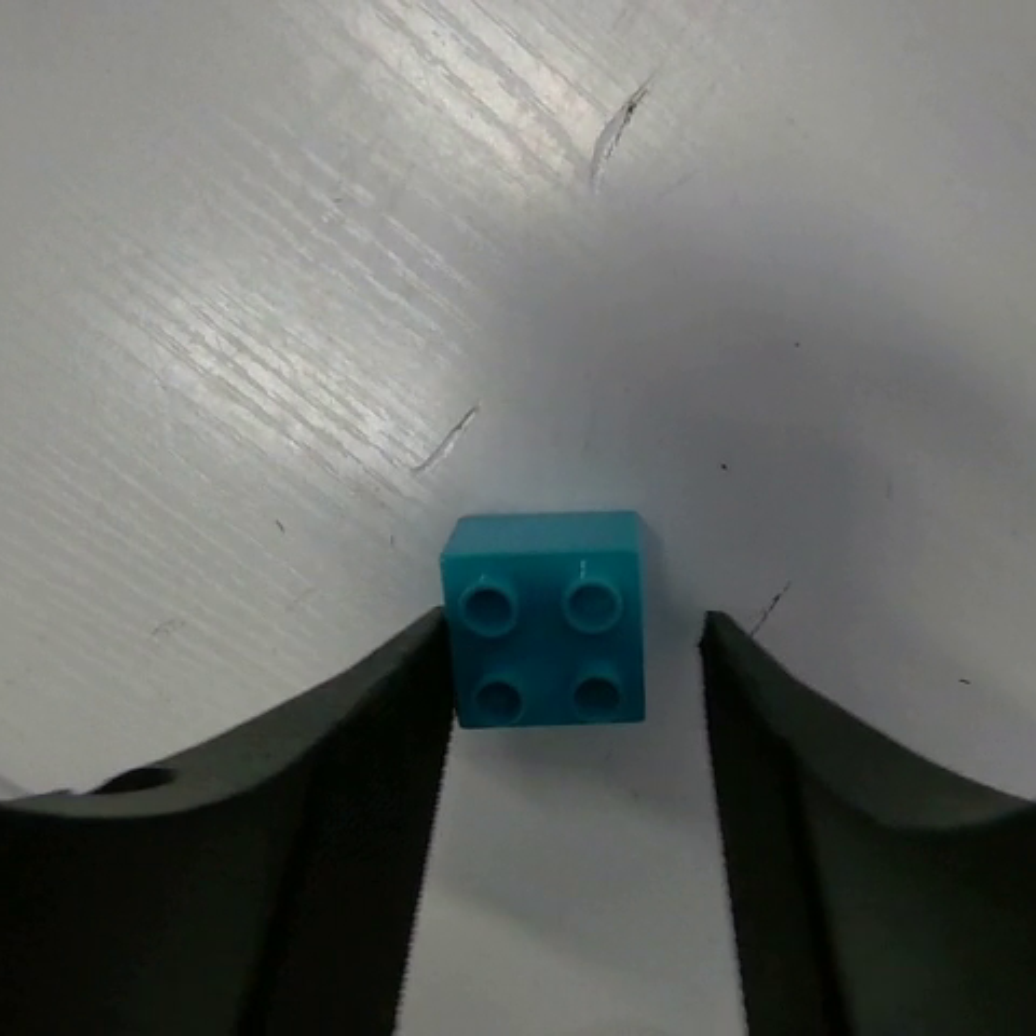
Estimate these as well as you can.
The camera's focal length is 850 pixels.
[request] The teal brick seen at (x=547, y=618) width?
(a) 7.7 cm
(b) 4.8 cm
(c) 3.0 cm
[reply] c
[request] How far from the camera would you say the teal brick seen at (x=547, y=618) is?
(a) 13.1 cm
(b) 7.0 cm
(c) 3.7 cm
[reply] a
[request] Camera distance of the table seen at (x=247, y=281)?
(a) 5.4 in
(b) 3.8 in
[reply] a
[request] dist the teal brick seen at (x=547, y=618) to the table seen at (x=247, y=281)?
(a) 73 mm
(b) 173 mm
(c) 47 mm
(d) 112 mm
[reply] a
